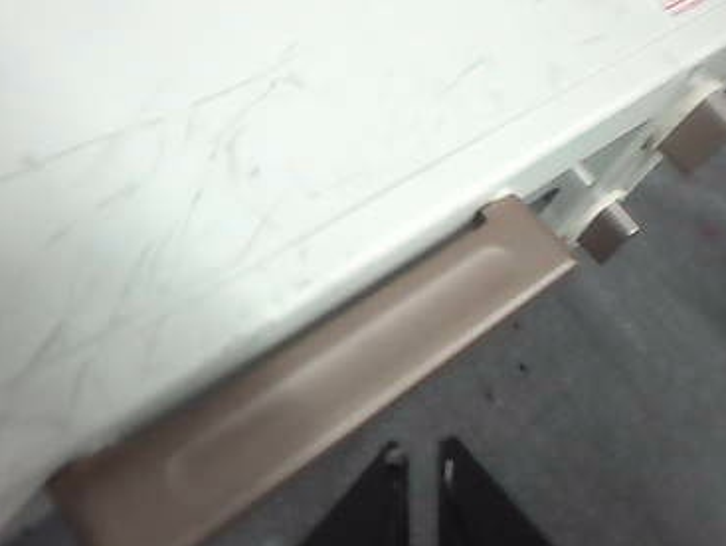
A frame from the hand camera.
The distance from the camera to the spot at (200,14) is 23.1cm.
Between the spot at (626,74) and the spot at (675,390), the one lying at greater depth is the spot at (675,390).
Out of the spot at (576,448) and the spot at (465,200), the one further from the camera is the spot at (576,448).
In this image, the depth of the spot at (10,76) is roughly 21.0cm.
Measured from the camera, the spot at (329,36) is 23.7cm away.
